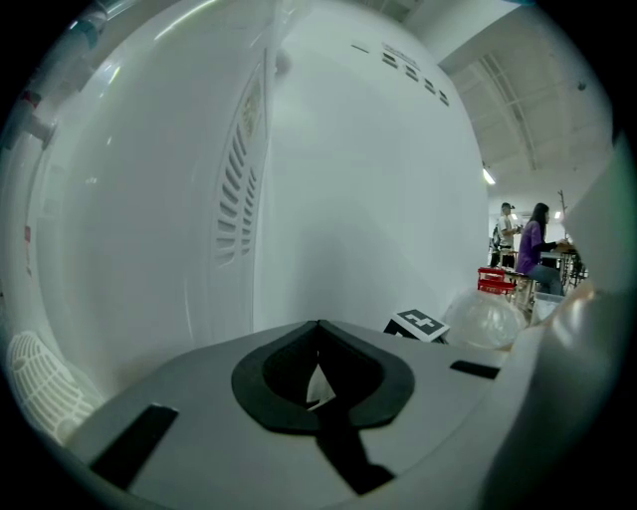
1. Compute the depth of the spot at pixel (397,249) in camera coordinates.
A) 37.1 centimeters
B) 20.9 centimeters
A
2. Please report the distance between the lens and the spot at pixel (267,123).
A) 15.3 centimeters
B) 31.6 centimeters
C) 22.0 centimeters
C
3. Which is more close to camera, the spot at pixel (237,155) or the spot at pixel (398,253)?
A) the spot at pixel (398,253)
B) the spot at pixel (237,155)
B
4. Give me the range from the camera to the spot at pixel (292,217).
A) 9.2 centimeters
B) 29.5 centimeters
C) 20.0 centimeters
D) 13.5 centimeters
B
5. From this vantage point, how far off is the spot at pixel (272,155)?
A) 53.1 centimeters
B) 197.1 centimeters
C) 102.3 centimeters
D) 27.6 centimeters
D
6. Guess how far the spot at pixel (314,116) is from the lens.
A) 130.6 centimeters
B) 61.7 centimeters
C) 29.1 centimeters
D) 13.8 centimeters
C
